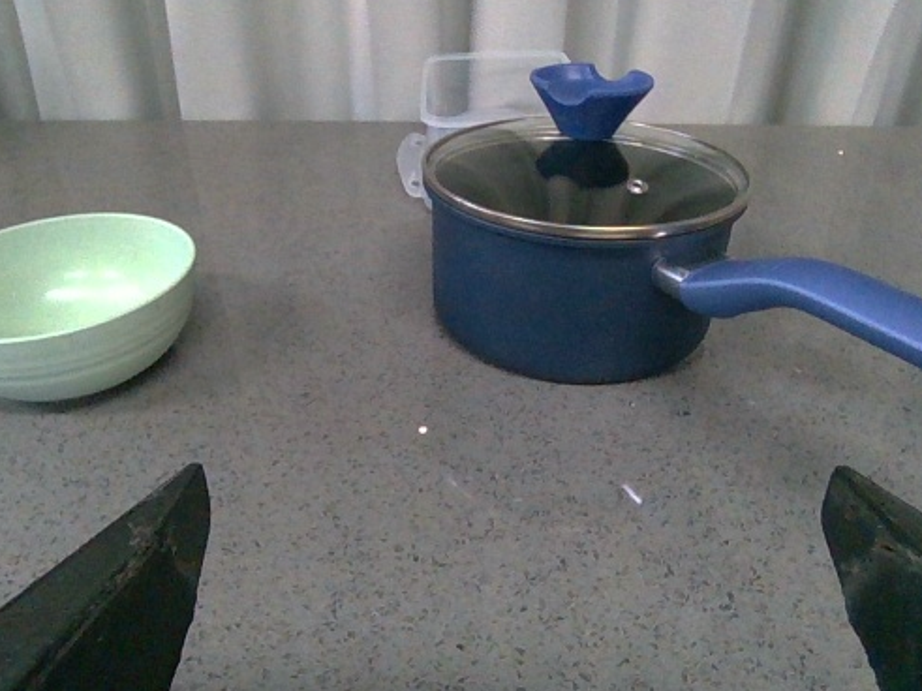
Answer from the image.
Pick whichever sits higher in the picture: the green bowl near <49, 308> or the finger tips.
the green bowl near <49, 308>
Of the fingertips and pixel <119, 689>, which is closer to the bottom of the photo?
pixel <119, 689>
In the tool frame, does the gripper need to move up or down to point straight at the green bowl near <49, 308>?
down
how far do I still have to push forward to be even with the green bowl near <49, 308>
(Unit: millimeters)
287 mm
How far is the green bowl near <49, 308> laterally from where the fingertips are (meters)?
0.228 m to the left
